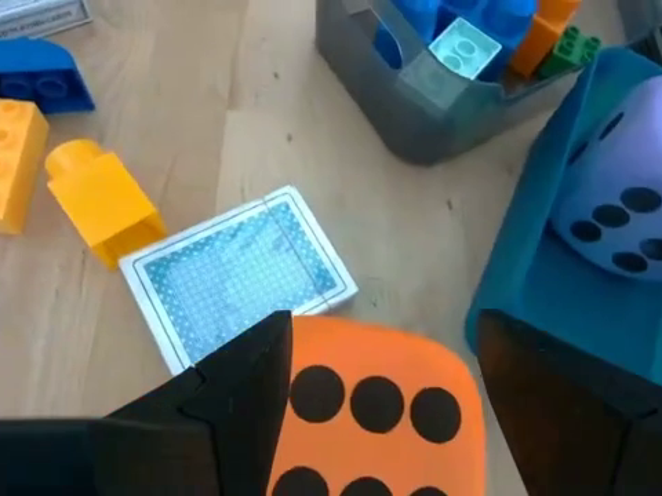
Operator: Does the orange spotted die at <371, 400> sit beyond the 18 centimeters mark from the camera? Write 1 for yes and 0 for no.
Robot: 0
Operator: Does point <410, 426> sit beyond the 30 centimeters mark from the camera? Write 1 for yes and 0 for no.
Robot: 0
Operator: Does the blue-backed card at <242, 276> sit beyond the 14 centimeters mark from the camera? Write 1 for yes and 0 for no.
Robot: 1
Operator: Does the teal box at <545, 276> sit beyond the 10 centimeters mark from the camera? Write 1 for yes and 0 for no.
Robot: 1
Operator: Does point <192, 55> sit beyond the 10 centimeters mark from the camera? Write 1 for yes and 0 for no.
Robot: 1
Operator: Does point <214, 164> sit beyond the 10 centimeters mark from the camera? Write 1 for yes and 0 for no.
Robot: 1
